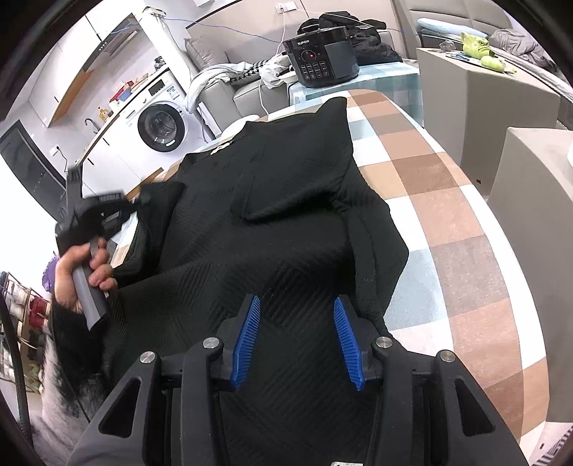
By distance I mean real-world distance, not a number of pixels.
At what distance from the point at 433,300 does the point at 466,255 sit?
0.06 metres

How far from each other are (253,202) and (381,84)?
88.0 cm

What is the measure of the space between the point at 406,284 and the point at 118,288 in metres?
0.41

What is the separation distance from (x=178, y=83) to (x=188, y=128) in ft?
1.54

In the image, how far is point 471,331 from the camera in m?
0.12

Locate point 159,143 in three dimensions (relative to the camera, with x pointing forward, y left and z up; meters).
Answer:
(1.664, 1.353, 1.028)

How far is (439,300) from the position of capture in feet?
0.49

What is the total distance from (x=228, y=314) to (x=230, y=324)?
106 mm

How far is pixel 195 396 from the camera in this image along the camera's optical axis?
5.0 cm

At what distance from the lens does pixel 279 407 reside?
0.465 feet

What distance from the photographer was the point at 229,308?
191 mm

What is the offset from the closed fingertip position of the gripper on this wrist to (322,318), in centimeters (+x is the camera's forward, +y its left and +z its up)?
(3.6, -1.9, -1.8)

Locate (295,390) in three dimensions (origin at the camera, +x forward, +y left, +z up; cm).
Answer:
(14.6, 0.1, -11.0)

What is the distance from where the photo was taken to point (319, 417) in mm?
129

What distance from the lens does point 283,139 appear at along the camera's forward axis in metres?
0.35

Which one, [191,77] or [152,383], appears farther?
[191,77]

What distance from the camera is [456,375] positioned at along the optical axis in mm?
55

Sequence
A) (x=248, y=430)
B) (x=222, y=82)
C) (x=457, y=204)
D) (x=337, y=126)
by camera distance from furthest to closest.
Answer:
(x=222, y=82) > (x=337, y=126) > (x=457, y=204) > (x=248, y=430)

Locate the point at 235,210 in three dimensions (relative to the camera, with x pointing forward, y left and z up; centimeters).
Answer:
(27.0, 7.9, 4.8)

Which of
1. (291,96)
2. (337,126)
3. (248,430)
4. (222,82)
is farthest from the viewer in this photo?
(222,82)

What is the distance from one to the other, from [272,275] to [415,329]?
0.13m

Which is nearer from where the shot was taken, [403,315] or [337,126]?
[403,315]

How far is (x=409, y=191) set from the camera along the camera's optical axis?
0.21 meters

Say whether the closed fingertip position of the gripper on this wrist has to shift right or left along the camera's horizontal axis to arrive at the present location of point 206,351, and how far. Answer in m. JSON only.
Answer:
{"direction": "left", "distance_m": 0.035}

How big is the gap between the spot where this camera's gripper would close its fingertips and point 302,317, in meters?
0.05

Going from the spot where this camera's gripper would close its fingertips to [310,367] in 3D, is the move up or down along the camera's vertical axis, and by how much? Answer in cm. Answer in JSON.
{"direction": "down", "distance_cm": 5.5}
